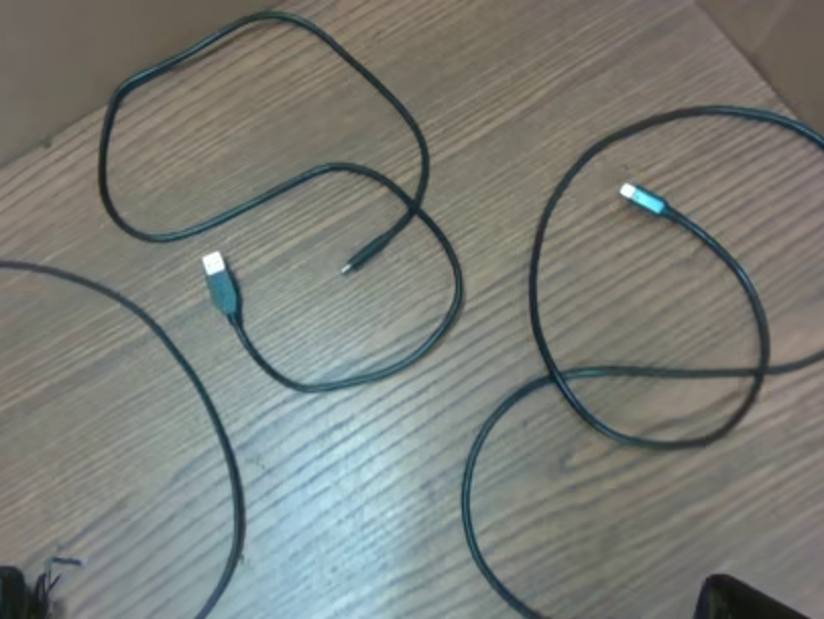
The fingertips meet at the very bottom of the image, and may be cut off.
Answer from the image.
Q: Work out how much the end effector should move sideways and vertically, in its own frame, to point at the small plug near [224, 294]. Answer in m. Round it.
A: left 0.10 m, down 0.06 m
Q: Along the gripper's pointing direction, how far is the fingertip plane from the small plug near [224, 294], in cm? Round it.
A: 33 cm
